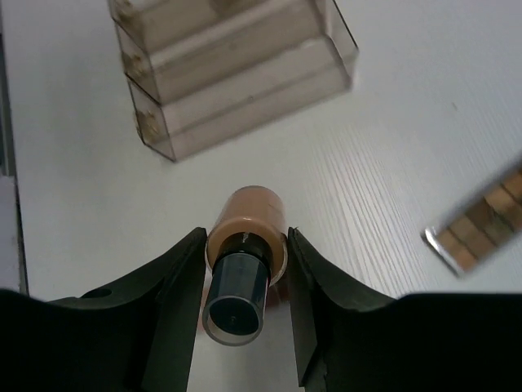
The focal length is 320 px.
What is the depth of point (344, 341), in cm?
5.2
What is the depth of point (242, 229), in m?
0.133
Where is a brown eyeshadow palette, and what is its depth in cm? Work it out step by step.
Pixel: (490, 220)
Edge pixels: (472, 202), (501, 245)
Size in the image = sqrt((501 - 472)^2 + (245 - 202)^2) = 52 px
Actual size ≈ 4.5 cm
Depth = focal length * actual size / size in the image = 320 * 4.5 / 52 = 27.7 cm
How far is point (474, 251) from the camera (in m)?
0.288
